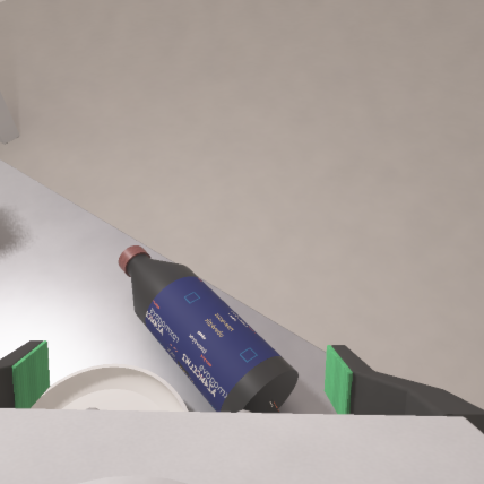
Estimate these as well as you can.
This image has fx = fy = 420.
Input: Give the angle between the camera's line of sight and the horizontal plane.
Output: 44°
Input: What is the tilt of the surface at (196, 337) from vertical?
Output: 62°
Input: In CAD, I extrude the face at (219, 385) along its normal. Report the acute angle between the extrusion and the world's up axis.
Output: 48°
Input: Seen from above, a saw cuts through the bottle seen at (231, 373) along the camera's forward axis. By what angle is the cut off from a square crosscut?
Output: 49°
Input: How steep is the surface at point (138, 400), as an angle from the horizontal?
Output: 1°
